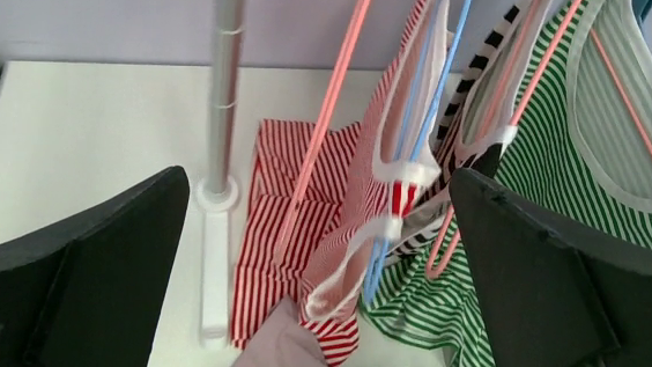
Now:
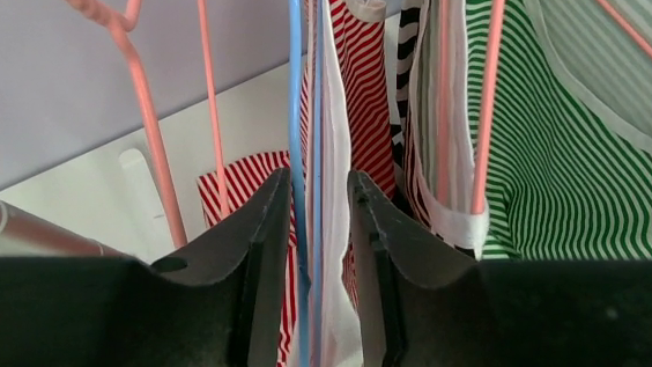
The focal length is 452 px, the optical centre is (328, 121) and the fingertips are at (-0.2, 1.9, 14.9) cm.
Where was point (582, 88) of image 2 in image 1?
[585, 147]
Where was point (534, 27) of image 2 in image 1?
[567, 96]
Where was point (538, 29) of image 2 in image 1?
[568, 98]
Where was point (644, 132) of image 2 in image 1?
[617, 184]
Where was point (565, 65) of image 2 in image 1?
[579, 129]
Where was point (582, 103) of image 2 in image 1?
[581, 158]
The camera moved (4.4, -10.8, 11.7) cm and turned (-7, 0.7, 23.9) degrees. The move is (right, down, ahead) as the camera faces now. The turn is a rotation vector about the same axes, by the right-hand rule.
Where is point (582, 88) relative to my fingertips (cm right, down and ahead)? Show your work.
In image 1: (585, 147)
Lens distortion: small
Corrected for the turn = (585, 147) rotated by (7, -0.7, -23.9) degrees = (559, -13)
Shift in y = -13 - 88 = -101 px
Pixels from centre = -13 - 121 = -134 px
Depth = (focal length * move down - pixels from centre * move ahead) / shift = (452 * (-10.8) - (-134) * 11.7) / (-101) = (-4881.6 - (-1567.8)) / (-101) = -3313.8 / (-101) = 32.8 cm
Right of the camera ≈ 18.6 cm
Down from the camera ≈ -2.4 cm
From the fingertips = (right, down, depth) - fingertips = (18.6, -2.4, 32.8) - (-0.2, 1.9, 14.9) = (18.8, -4.3, 17.9) cm
Between the fingers? no
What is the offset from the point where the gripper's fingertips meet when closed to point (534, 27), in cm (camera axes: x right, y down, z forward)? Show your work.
In image 1: (567, 96)
Lens distortion: small
Corrected for the turn = (567, 96) rotated by (7, -0.7, -23.9) degrees = (524, -55)
Shift in y = -55 - 27 = -82 px
Pixels from centre = -55 - 121 = -176 px
Depth = (focal length * move down - pixels from centre * move ahead) / shift = (452 * (-10.8) - (-176) * 11.7) / (-82) = (-4881.6 - (-2059.2)) / (-82) = -2822.4 / (-82) = 34.4 cm
Right of the camera = (x - centre x) * depth / focal length = (534 - 328) * 34.4 / 452 = 15.7 cm
Down from the camera = (y - centre y) * depth / focal length = (27 - 121) * 34.4 / 452 = -7.2 cm
From the fingertips = (right, down, depth) - fingertips = (15.7, -7.2, 34.4) - (-0.2, 1.9, 14.9) = (15.9, -9.1, 19.5) cm
Between the fingers? no
